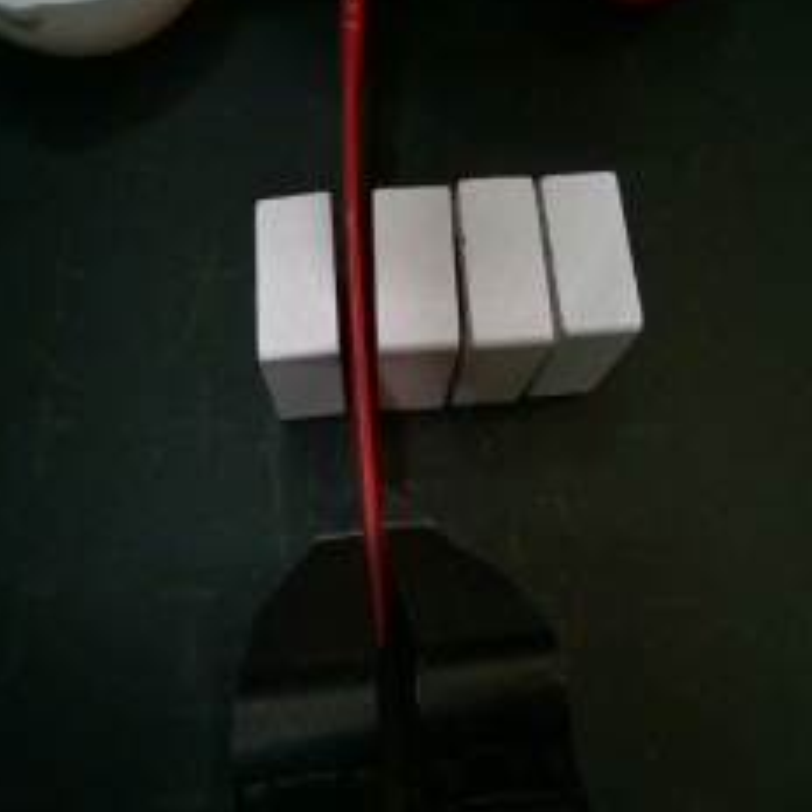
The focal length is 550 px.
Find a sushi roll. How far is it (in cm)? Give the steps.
Location: (453, 292)
Edges: (374, 298), (455, 296)
Apparent size = sqrt((455 - 374)^2 + (298 - 296)^2) = 81 px
True size: about 2.0 cm
Distance = focal length * true size / apparent size = 550 * 2.0 / 81 = 13.6 cm
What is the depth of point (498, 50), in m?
0.203
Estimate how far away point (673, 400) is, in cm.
17.1
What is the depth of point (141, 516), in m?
0.165
